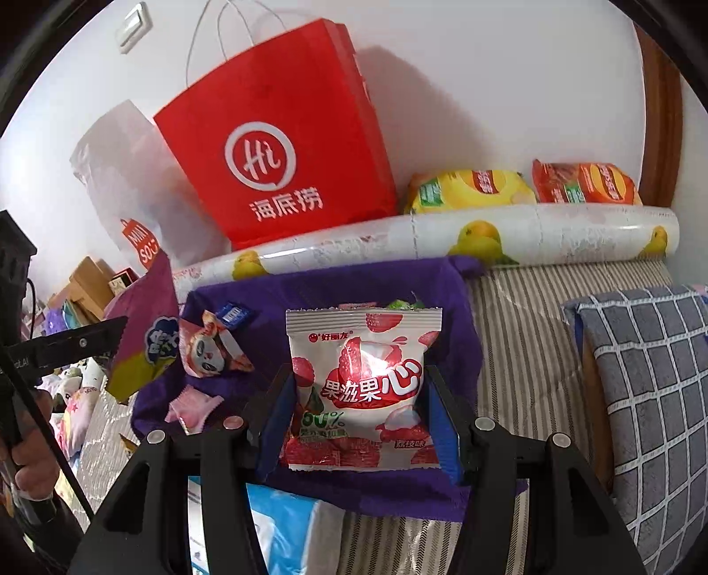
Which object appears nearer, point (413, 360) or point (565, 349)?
point (413, 360)

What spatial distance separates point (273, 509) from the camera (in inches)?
4.42

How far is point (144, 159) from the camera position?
243 millimetres

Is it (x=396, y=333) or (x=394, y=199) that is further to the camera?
(x=394, y=199)

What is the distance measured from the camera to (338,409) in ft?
0.341

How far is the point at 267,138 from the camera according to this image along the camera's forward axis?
22.4 cm

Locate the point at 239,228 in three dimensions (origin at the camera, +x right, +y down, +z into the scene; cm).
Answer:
(-15.8, -9.6, 32.7)

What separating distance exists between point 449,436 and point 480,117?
1.217 ft

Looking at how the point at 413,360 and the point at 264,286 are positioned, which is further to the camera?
the point at 264,286

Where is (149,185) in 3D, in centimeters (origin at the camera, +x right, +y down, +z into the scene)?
(-28.2, -15.5, 26.0)

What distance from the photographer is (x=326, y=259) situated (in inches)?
10.58

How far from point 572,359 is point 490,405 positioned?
0.281 feet

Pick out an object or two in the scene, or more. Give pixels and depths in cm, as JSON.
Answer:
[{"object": "lychee packet", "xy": [363, 389], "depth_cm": 10.5}]

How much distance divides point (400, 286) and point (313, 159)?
5.99 inches

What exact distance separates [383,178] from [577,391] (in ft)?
0.934

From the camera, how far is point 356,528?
0.141 m

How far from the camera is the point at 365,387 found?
4.12 inches

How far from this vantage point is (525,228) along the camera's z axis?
210 mm
